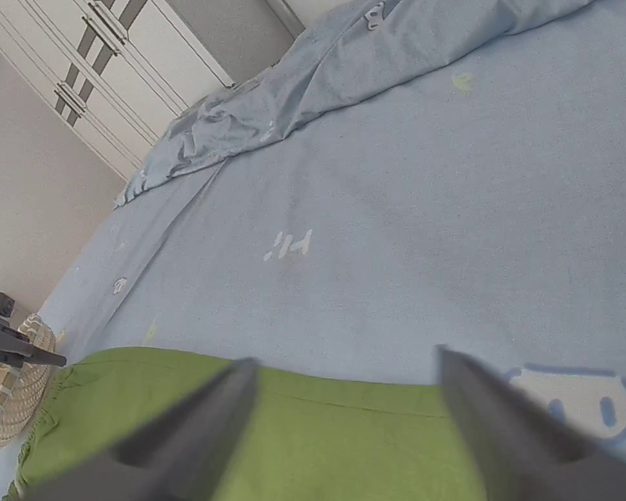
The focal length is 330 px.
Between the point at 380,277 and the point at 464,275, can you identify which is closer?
the point at 464,275

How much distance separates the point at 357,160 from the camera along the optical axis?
1.007 feet

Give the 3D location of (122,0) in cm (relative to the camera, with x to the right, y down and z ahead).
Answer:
(-77.4, -92.8, 97.0)

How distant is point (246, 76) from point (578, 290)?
1339mm

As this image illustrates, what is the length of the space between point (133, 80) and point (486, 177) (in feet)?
5.461

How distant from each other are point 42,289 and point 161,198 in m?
2.565

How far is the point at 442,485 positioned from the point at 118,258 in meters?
0.719

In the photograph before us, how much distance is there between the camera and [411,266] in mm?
195

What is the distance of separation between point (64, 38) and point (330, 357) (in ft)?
6.492

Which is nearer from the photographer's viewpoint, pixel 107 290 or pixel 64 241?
pixel 107 290

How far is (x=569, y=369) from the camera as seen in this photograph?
0.363 feet

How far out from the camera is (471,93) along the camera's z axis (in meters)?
0.256

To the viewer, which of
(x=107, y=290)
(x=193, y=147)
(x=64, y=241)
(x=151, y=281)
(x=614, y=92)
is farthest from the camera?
(x=64, y=241)

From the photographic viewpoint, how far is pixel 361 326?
0.636 ft

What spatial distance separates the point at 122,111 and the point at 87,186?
0.988m

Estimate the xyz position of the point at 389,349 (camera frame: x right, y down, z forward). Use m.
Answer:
(0.040, 0.053, 0.173)

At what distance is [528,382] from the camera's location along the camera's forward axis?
0.120 meters

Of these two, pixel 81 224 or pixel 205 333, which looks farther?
pixel 81 224

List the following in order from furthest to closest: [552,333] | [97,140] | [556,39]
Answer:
[97,140] → [556,39] → [552,333]

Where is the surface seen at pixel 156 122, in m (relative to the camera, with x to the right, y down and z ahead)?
(-0.822, -0.630, 1.550)

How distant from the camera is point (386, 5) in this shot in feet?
1.289

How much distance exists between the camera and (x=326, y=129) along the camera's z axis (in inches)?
15.66

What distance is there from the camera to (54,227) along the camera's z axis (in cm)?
221.8
